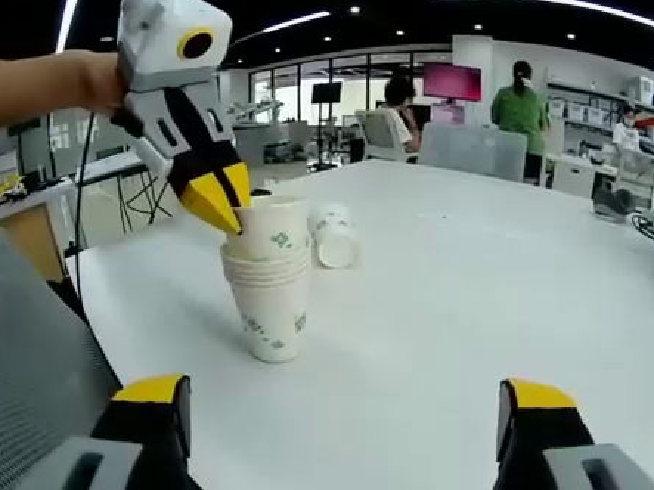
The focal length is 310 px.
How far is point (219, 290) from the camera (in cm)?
37.0
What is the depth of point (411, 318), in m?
0.32
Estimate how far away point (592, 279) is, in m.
0.37
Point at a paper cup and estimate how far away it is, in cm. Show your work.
Position in the image: (273, 222)
Opposite edges: (242, 228), (306, 228)
Apparent size = 306 - 242 = 64 px
True size ≈ 4.7 cm
Distance = focal length · true size / apparent size = 310 · 4.7 / 64 = 22.8 cm
